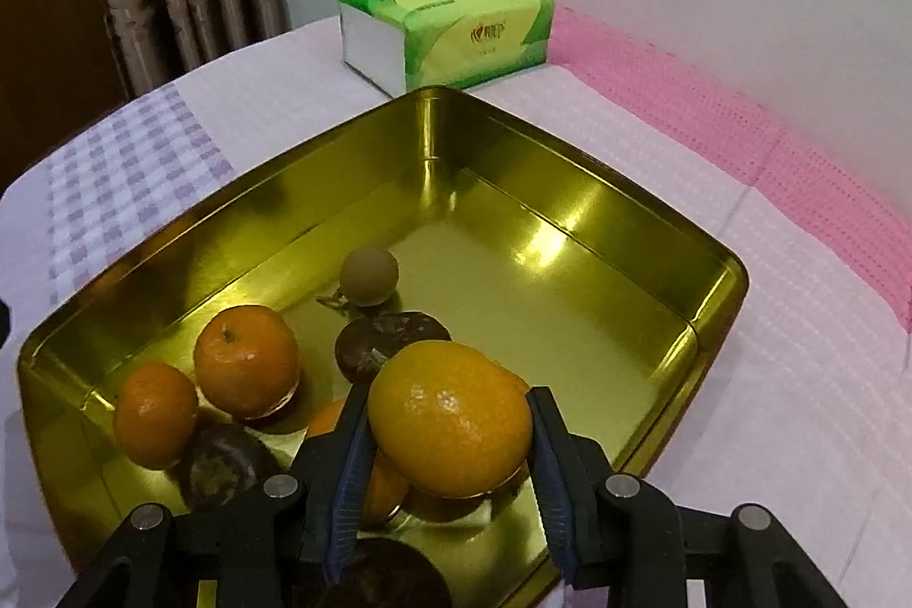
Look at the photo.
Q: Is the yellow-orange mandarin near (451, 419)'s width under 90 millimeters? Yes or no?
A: Yes.
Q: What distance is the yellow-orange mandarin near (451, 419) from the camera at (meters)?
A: 0.095 meters.
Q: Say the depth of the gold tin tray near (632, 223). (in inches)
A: 7.1 inches.
